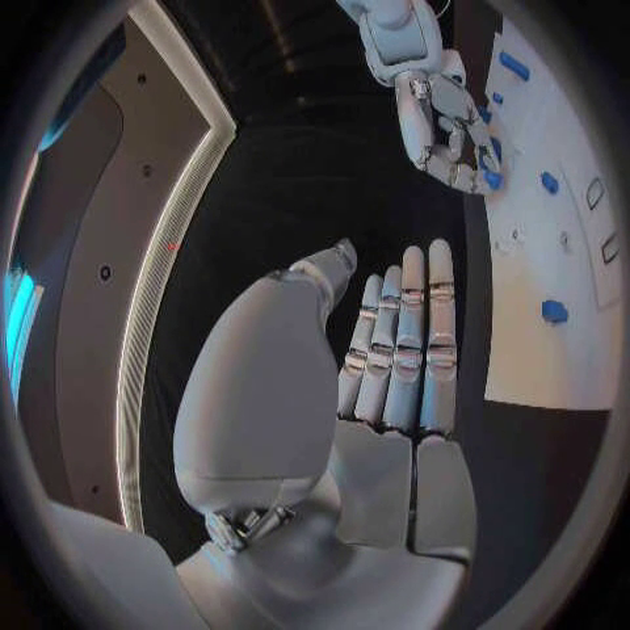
Need depth of pixel column 340, row 141 from the camera. Report lengths in mm.
The image puts pixel column 340, row 141 at a depth of 773 mm.
I'd like the distance from the camera to pixel column 221, row 155. Report lengths in mm.
The camera is separated from pixel column 221, row 155 by 1090 mm.
I need to know: is pixel column 234, row 209 over 610 mm from the camera? Yes or no?
Yes.
